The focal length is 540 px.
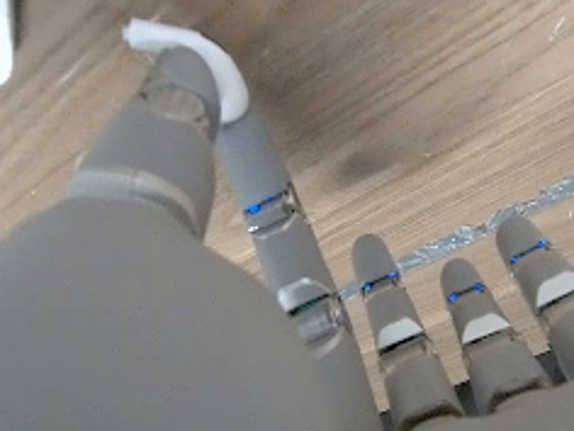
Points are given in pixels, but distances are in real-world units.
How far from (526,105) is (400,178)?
5.9 cm

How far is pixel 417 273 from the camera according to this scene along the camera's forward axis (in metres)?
0.315

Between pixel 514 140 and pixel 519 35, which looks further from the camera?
pixel 514 140

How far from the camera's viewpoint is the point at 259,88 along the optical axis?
193 mm

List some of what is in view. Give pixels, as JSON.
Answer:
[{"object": "airpod", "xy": [181, 45]}]

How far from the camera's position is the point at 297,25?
17.6 centimetres

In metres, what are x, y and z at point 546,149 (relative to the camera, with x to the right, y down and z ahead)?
(0.119, -0.027, 0.242)

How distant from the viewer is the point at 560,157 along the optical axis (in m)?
0.248

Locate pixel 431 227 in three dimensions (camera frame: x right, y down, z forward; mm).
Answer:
(77, 6, 279)

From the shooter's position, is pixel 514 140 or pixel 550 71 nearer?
pixel 550 71

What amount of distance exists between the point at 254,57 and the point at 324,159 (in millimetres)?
56

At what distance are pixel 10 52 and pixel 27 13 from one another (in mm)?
12

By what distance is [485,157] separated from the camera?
9.44 inches

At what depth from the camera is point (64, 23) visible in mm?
166

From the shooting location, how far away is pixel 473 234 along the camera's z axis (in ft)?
0.953

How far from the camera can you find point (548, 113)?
22.3 centimetres

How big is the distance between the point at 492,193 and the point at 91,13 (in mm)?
188
